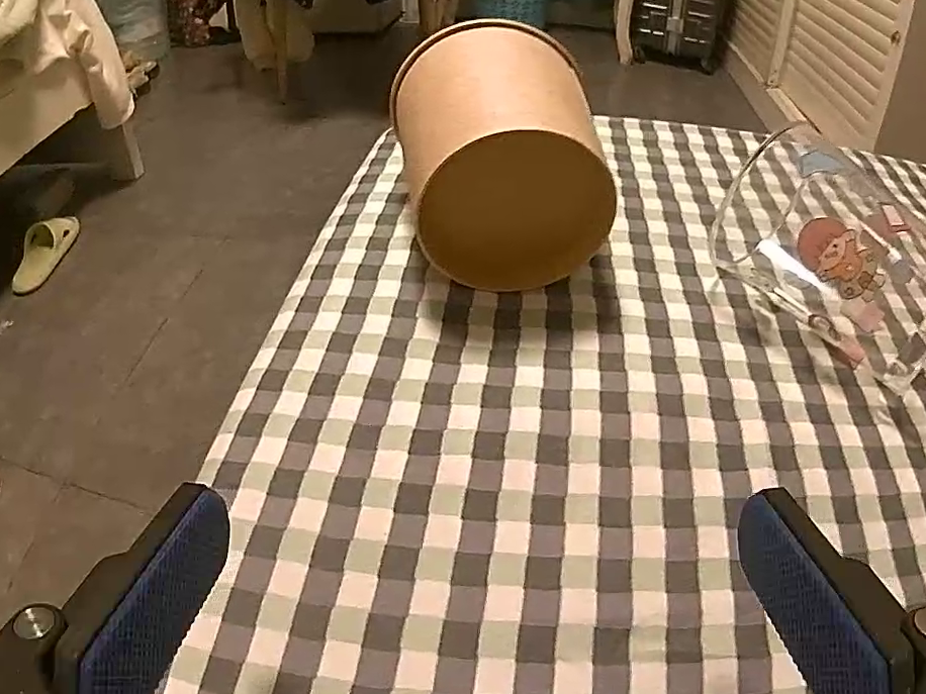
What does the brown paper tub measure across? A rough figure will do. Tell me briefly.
The brown paper tub measures 7 cm across.

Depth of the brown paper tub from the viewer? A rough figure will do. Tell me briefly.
The brown paper tub sits 21 cm from the camera.

